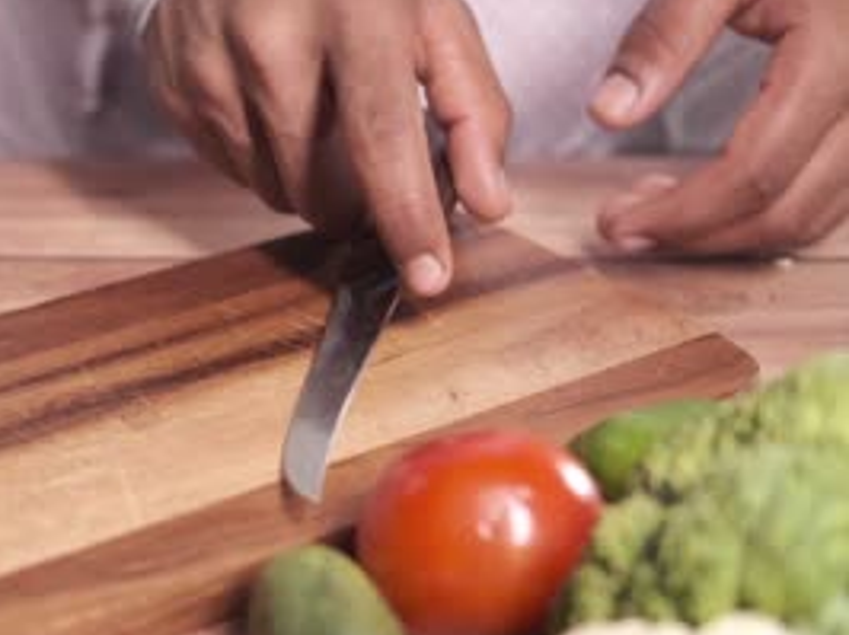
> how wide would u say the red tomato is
Somewhere near 0.063 m.
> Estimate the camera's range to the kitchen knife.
That's 1.011 m.
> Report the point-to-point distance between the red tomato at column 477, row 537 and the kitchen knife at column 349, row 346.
The distance is about 0.153 m.
